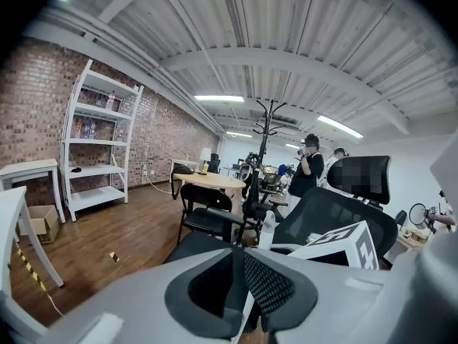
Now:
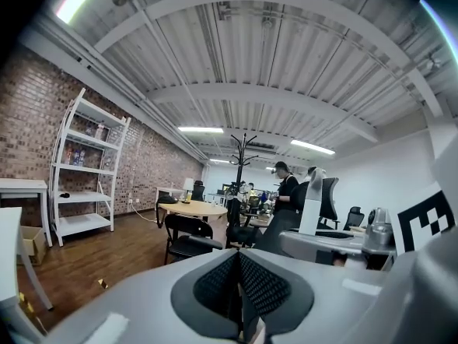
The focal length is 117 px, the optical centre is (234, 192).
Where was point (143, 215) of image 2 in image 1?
[158, 187]
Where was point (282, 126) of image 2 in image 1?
[309, 100]
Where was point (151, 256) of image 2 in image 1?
[165, 228]
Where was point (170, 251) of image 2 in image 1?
[185, 223]
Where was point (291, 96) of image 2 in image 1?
[322, 67]
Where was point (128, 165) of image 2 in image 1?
[142, 136]
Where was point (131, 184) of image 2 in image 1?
[146, 156]
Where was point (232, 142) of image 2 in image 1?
[251, 113]
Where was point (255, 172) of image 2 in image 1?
[273, 148]
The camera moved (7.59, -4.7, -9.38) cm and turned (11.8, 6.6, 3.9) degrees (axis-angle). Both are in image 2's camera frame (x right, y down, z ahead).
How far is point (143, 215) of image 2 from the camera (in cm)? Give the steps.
In image 1: (158, 187)
Lens distortion: too large to triangulate
Estimated depth ≈ 249.8 cm
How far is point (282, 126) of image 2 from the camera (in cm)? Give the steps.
In image 1: (309, 100)
Lens distortion: too large to triangulate
Estimated depth ≈ 280.2 cm
